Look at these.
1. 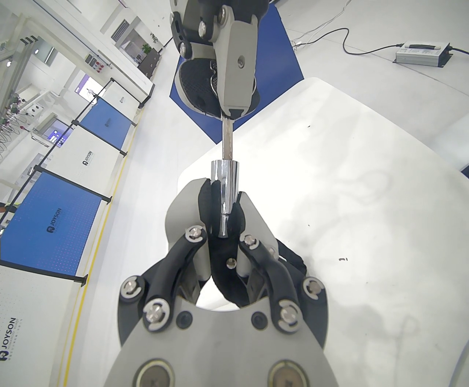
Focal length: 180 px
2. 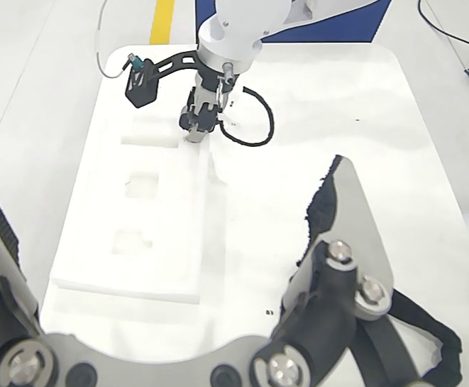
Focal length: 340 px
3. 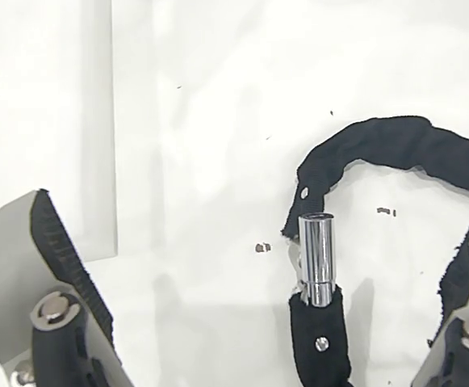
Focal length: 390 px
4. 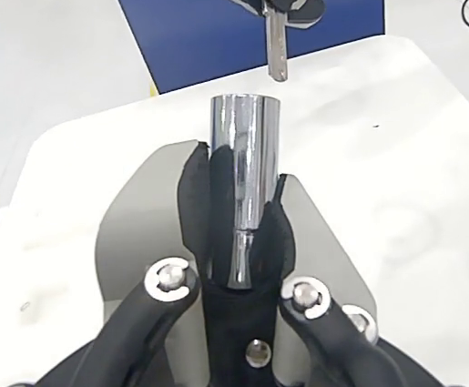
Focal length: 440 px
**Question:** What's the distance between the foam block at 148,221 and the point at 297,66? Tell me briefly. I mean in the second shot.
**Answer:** About 17.4 inches, straight-line.

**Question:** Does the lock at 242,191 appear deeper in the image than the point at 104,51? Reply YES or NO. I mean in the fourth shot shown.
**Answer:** NO

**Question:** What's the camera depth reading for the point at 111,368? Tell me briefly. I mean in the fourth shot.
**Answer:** About 2.8 inches from the camera.

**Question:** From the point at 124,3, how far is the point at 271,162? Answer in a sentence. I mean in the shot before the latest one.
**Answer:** It comes to 7.3 inches.

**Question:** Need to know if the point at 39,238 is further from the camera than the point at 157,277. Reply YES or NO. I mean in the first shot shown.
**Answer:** YES

